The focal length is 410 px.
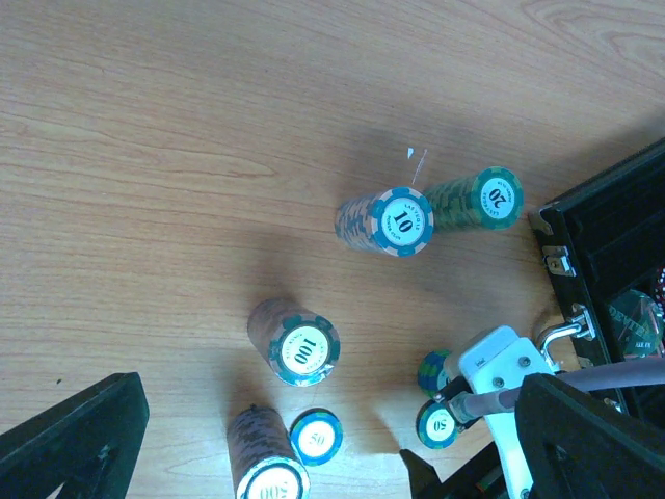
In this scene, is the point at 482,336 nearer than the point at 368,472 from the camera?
Yes

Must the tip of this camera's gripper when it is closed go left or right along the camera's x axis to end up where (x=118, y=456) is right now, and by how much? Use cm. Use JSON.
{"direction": "left", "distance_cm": 4.5}

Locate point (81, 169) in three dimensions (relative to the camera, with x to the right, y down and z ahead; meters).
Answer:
(-0.148, -0.049, 0.241)

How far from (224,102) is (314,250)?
0.376ft

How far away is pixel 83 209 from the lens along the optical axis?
0.242 meters

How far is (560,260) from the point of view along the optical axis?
12.63 inches

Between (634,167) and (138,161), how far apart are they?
38.1 centimetres

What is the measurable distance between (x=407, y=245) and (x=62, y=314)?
20.8cm

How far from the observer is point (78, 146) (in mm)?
240

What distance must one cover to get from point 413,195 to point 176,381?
189mm

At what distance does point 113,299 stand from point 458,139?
27.3 centimetres

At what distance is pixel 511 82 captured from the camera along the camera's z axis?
13.17 inches

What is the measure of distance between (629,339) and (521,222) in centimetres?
14.9

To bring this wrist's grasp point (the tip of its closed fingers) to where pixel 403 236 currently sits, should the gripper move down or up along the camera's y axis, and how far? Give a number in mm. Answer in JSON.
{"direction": "up", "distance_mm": 43}

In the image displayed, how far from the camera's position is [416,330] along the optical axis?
1.034ft

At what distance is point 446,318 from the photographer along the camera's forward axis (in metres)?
0.323

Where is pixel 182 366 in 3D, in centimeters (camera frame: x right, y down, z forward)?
(-9.5, 7.4, 26.2)

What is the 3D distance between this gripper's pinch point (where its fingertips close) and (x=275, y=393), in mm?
201

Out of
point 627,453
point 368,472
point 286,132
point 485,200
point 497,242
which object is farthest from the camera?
point 497,242

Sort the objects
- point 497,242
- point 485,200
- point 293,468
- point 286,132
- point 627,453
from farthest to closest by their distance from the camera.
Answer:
point 497,242 > point 286,132 > point 485,200 > point 293,468 > point 627,453

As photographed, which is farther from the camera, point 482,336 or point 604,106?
point 604,106

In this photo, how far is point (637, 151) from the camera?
0.382 meters

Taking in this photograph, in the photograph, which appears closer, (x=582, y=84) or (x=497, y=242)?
(x=497, y=242)

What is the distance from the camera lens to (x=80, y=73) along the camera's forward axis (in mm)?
239

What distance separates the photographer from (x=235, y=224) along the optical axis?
0.885 feet

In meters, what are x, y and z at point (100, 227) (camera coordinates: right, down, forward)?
(-0.139, -0.015, 0.245)

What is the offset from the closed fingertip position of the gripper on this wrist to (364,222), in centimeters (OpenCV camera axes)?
(2.0, -5.1, 14.2)
